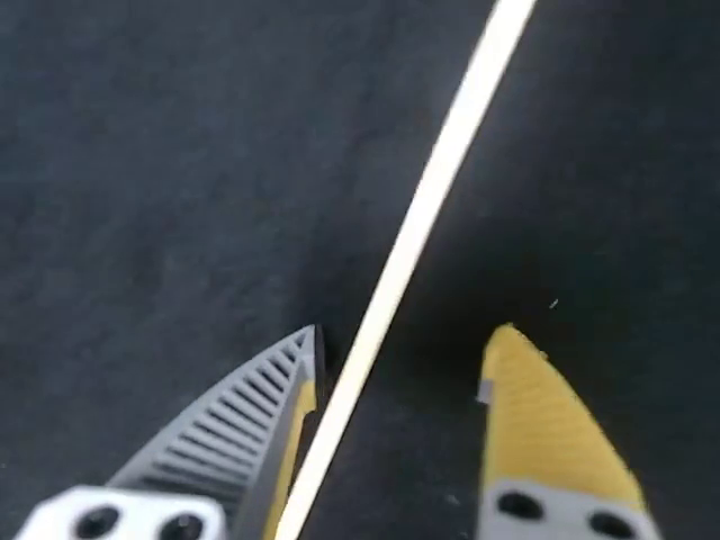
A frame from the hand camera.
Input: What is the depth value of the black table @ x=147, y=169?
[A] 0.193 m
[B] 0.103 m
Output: B
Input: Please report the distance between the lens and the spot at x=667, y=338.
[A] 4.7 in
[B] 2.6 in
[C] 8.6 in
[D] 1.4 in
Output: A
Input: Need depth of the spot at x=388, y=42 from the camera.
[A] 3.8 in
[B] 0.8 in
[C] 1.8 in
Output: A
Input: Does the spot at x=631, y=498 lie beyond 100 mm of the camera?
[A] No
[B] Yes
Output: A
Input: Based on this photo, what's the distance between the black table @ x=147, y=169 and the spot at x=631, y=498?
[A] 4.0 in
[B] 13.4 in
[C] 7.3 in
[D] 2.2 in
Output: A
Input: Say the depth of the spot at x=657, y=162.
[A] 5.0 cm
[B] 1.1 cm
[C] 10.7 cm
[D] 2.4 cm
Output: C
